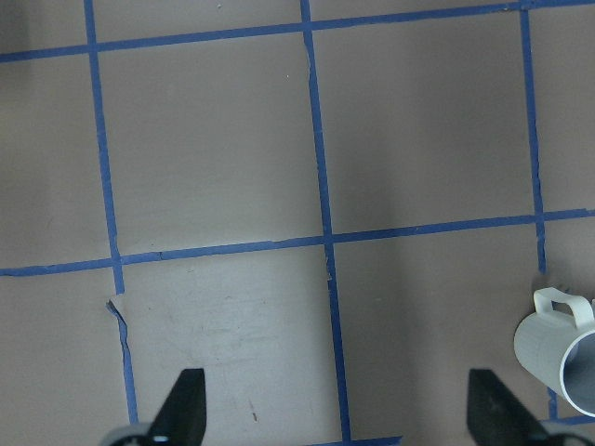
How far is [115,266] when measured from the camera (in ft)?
1.59

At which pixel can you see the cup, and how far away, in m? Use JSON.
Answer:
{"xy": [561, 349], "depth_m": 0.405}

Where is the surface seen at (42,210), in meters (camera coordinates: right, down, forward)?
(-0.289, -0.016, 0.483)

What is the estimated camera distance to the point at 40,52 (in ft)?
1.57

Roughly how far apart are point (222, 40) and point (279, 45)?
0.207 feet

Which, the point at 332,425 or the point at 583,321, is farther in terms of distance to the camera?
the point at 332,425

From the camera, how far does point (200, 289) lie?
0.49m

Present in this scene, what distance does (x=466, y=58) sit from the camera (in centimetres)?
48.1

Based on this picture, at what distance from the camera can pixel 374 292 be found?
48.9 cm

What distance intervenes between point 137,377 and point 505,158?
0.48 meters

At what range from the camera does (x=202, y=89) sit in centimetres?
48.0

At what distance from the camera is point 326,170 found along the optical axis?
0.48 m

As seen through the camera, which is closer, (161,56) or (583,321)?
(583,321)

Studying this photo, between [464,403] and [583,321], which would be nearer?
[583,321]

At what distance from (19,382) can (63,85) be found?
340 mm

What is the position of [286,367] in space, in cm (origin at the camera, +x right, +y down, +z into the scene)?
(-1.5, 16.3, 49.1)

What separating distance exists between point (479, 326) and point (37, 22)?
1.974 ft

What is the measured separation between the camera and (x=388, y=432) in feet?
1.62
